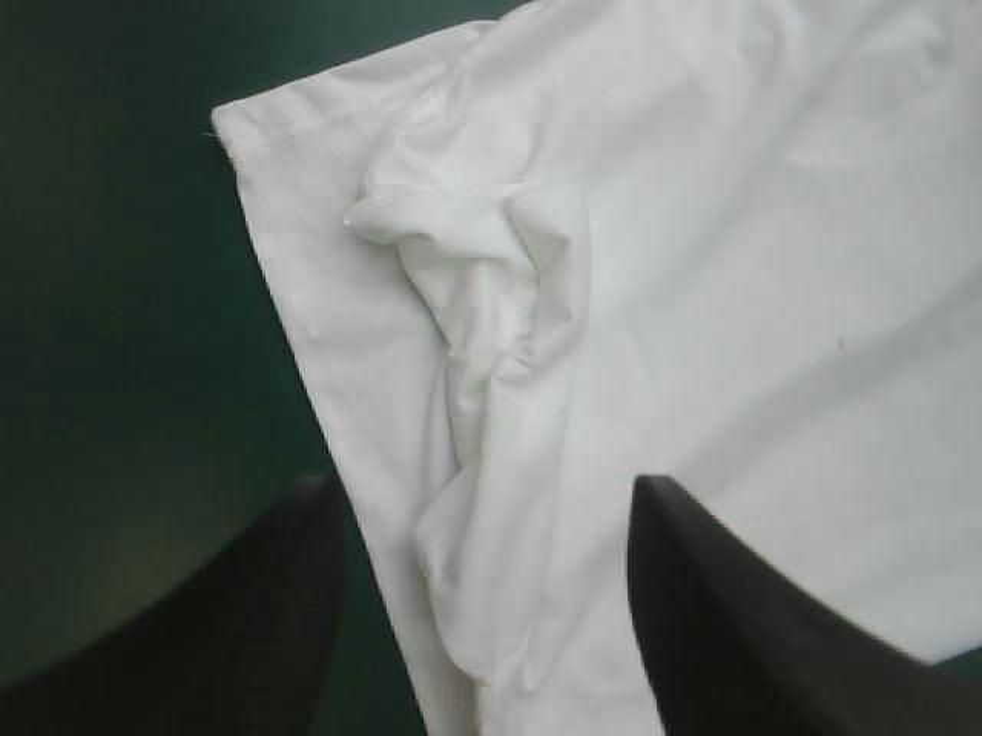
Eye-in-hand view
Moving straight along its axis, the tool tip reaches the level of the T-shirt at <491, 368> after 175 mm.
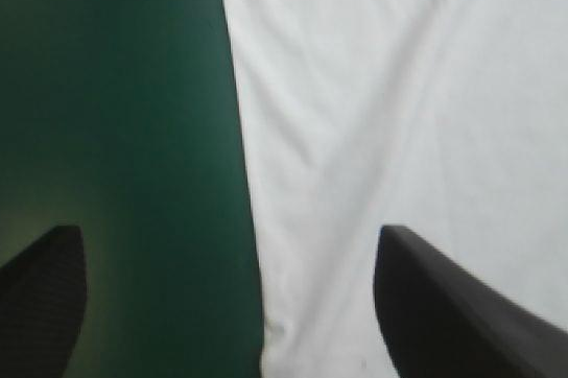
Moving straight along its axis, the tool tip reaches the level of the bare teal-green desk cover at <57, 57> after 211 mm.
